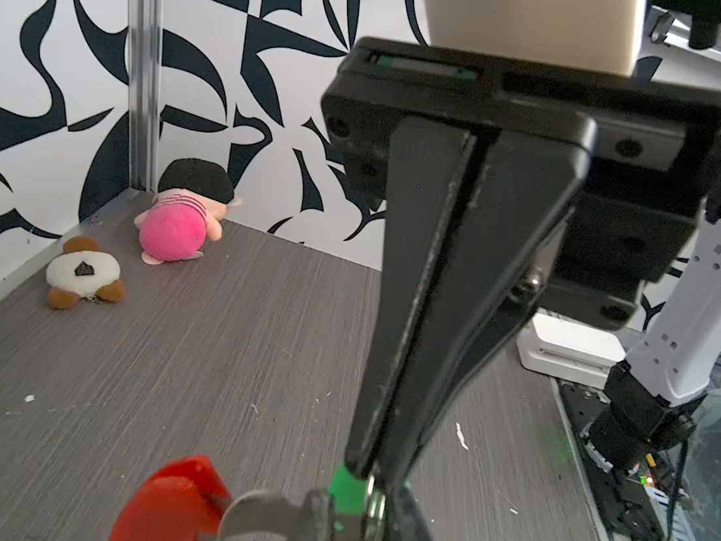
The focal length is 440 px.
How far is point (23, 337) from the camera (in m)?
0.471
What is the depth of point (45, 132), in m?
0.558
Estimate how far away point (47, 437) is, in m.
0.399
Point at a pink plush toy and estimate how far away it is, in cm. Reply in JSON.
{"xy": [180, 223], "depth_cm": 61.0}
